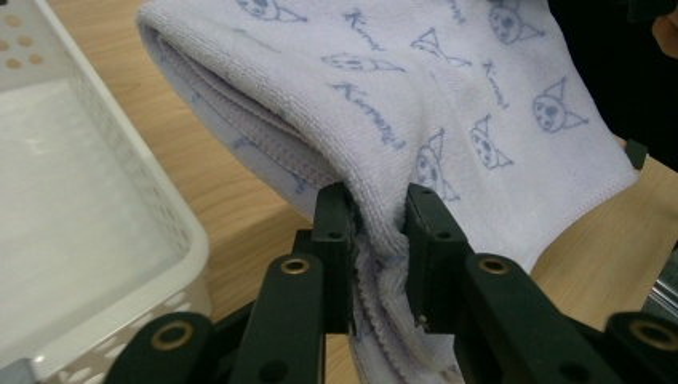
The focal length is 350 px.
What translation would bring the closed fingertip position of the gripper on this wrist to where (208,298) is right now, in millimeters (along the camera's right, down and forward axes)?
(-82, 51, 79)

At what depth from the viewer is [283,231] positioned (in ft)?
0.812

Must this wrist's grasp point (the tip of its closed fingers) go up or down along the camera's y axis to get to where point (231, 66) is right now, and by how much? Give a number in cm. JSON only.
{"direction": "up", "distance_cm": 4.1}

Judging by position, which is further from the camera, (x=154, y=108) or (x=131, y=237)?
(x=154, y=108)

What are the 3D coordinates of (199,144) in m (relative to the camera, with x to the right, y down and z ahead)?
(-0.115, -0.039, 0.285)

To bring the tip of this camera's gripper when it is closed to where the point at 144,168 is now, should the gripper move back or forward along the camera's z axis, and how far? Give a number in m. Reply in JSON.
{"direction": "forward", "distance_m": 0.057}

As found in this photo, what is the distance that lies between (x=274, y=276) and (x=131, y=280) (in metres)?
0.185

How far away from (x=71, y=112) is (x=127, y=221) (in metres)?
0.125

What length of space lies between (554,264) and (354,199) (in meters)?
0.237

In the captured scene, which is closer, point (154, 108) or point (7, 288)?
point (7, 288)

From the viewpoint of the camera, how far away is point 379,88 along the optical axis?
10.6 centimetres

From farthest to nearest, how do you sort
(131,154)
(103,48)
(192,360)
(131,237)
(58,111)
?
(103,48)
(58,111)
(131,237)
(131,154)
(192,360)

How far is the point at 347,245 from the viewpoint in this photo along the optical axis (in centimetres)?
7.5

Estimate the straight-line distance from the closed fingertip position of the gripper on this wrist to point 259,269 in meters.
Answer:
0.136

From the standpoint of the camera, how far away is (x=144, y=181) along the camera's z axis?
0.627ft

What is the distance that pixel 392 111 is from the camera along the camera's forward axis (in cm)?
10.0

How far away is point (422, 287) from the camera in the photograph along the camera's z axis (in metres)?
0.079

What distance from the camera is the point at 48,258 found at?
8.25 inches

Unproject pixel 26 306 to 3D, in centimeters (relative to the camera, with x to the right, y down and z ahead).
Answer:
(-17.4, 6.4, 19.2)

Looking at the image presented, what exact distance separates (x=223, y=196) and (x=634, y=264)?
323 millimetres

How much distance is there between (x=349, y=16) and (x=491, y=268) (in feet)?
0.413

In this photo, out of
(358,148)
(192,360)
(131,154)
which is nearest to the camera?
(192,360)

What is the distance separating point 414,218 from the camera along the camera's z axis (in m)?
0.085

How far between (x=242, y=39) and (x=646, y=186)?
1.304ft

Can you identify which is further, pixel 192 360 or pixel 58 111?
pixel 58 111

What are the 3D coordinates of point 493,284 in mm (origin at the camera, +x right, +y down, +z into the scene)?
(29, 17, 64)

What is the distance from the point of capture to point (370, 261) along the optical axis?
0.306ft
